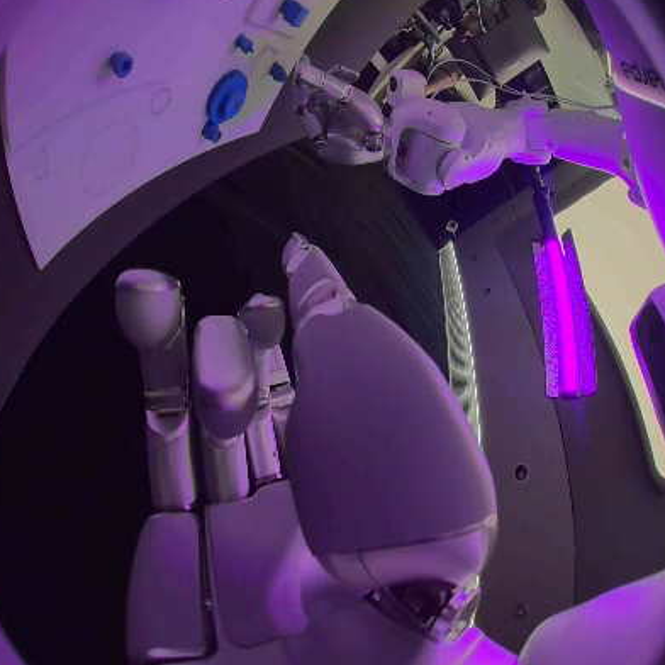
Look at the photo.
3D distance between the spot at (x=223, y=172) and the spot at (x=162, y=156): 0.21 m
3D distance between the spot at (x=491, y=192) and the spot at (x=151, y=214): 3.12 m
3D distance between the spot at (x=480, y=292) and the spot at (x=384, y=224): 1.04 m
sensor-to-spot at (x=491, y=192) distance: 2.17 m
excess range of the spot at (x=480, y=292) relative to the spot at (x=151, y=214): 1.60 m
